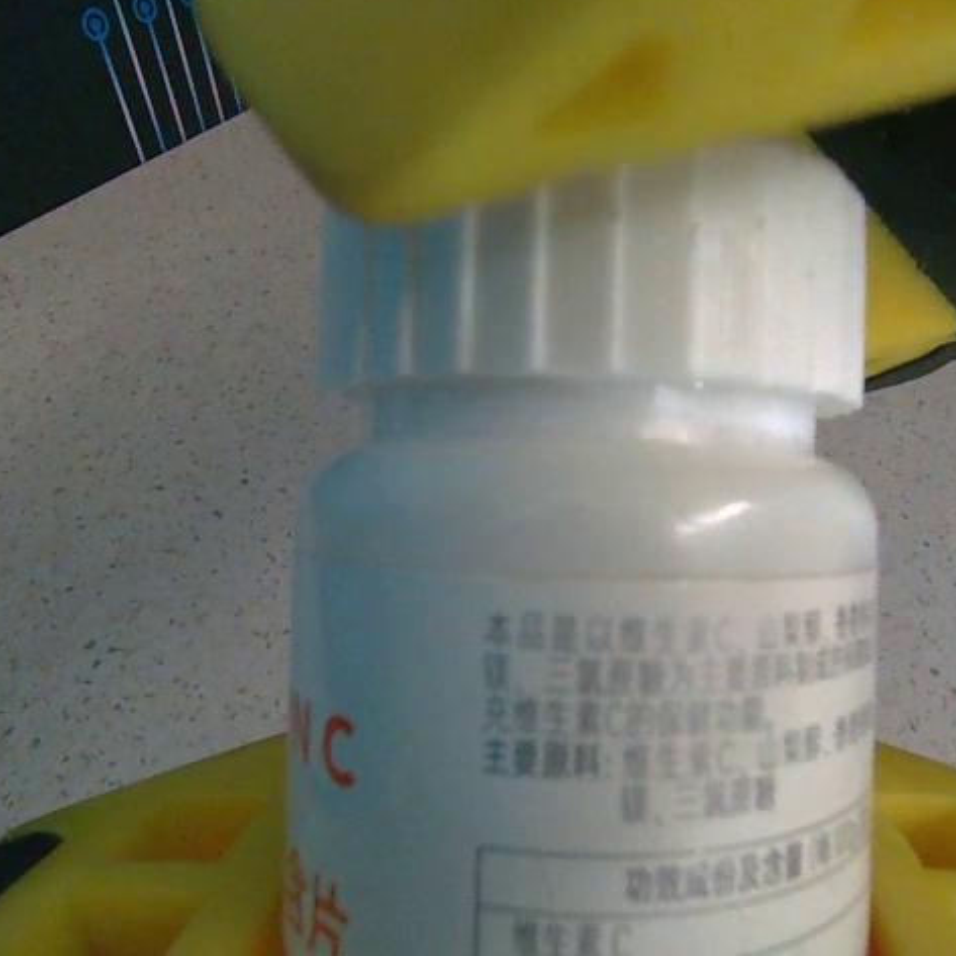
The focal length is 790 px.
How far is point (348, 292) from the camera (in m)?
0.060
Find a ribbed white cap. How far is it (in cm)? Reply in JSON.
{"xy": [712, 267], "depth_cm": 5.3}
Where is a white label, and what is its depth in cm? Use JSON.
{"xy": [546, 769], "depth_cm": 4.8}
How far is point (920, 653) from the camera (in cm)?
32.4
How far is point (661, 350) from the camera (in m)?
0.053
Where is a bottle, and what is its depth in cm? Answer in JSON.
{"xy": [587, 593], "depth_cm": 4.9}
